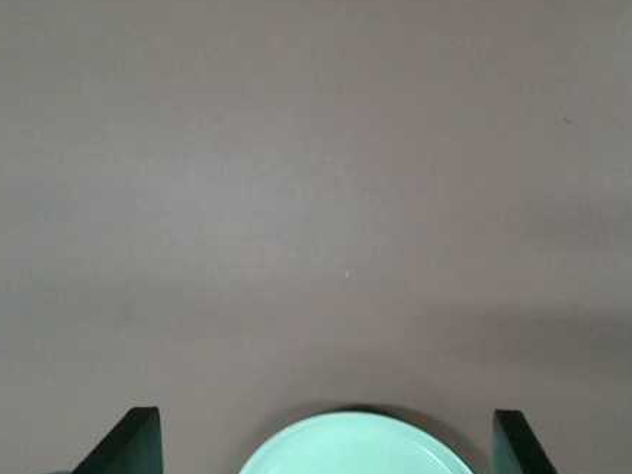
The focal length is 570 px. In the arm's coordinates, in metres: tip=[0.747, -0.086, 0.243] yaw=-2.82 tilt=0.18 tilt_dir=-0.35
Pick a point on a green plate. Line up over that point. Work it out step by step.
Green plate: pixel (330, 468)
Spot straight below the gripper: (396, 320)
Error right in the picture ≈ -0.050 m
Error up in the picture ≈ -0.110 m
Picture right, in the arm's axes = (cos(yaw), sin(yaw)) = (cos(-2.82), sin(-2.82)) = (-0.949, -0.316)
Picture up, in the arm's axes = (-sin(yaw), cos(yaw)) = (0.316, -0.949)
Move = error right × picture right + error up × picture up = -0.050 × (-0.949, -0.316) + (-0.110) × (0.316, -0.949) = (0.013, 0.120) m
Goal = tip + move = (0.747, -0.086) + (0.013, 0.120) = (0.760, 0.034) m
Distance to move = √(0.013² + 0.120²) = 0.121 m
Lined up already (within 0.02 m)? 0.121 ≥ 0.02, so no
